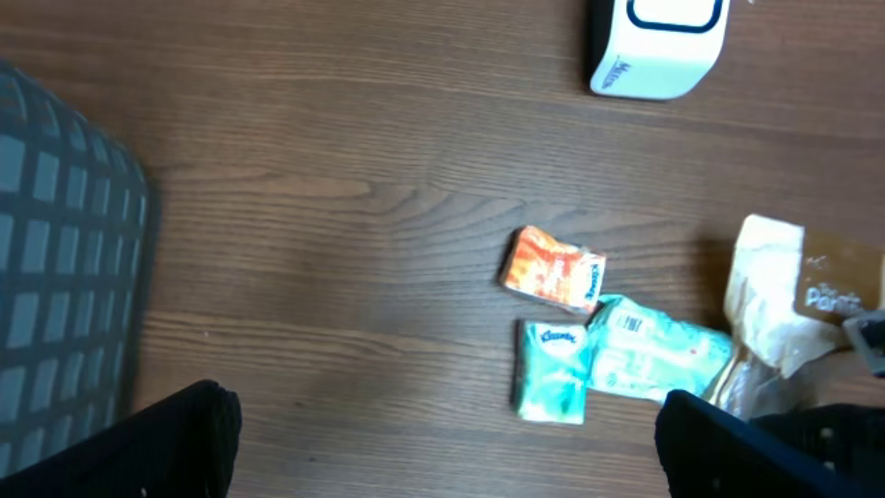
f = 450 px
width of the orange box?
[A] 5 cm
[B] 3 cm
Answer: [A] 5 cm
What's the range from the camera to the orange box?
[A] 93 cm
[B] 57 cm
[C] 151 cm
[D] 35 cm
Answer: [D] 35 cm
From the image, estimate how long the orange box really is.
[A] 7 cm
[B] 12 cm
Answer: [A] 7 cm
